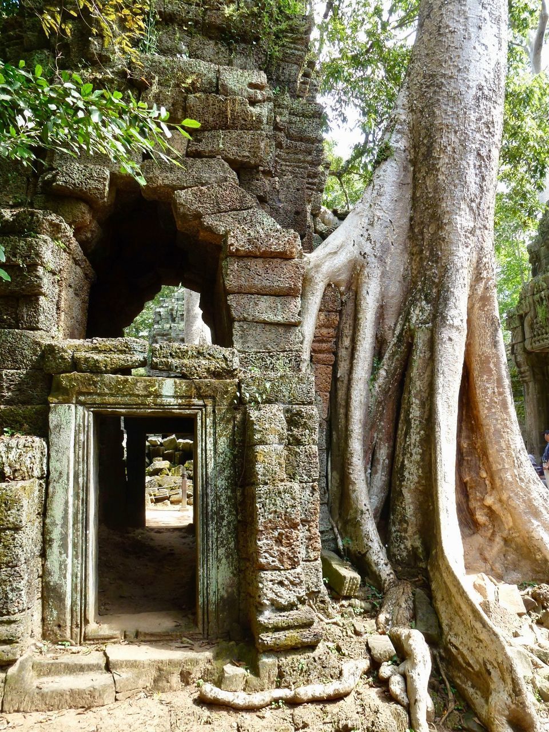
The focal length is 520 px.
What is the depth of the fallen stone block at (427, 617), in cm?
359.8
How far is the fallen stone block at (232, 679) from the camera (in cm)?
293.0
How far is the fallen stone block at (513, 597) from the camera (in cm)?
379.7
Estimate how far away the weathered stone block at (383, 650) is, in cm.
327.3
